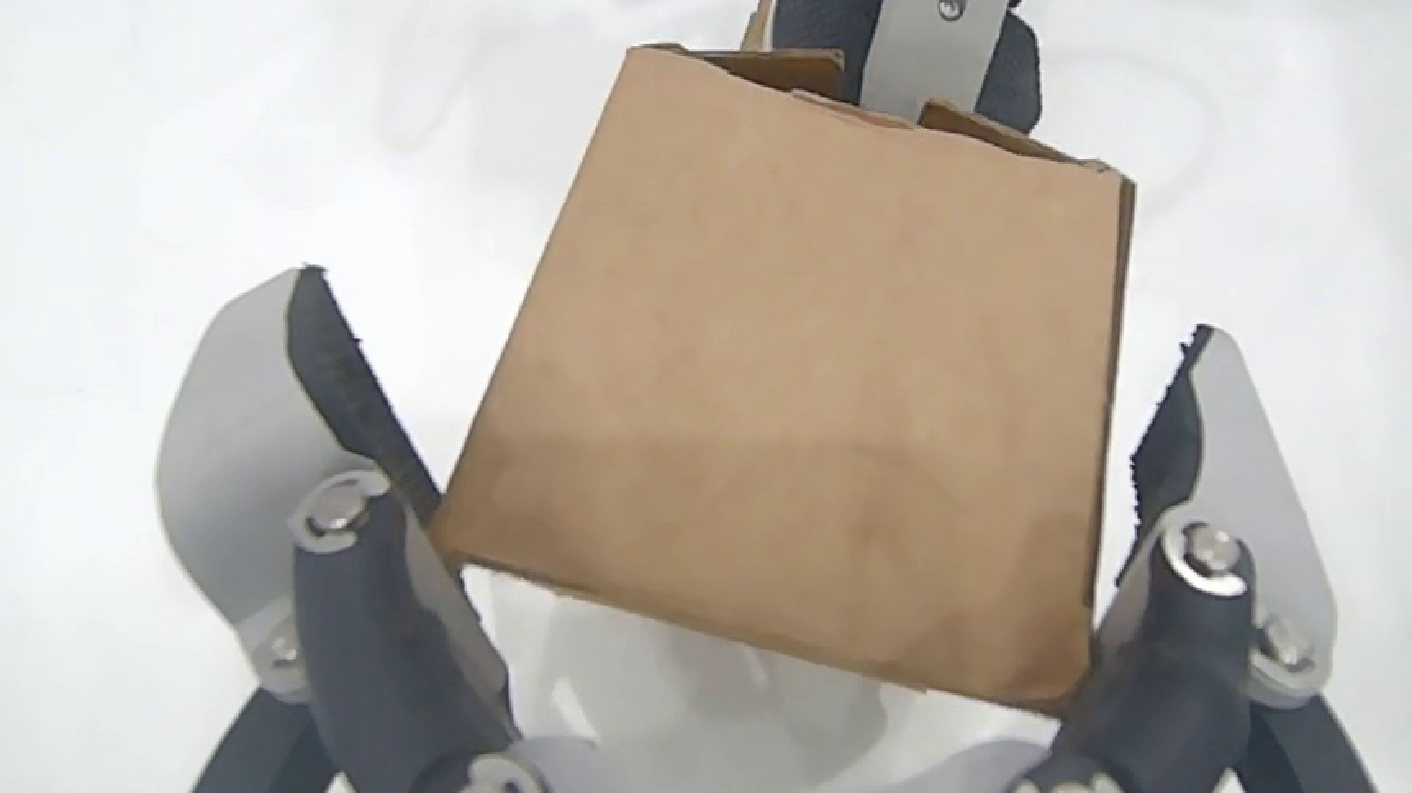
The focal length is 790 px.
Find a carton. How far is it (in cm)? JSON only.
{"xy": [805, 398], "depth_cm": 10.6}
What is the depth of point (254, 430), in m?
0.08
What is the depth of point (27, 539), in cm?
15.9
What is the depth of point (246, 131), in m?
0.20
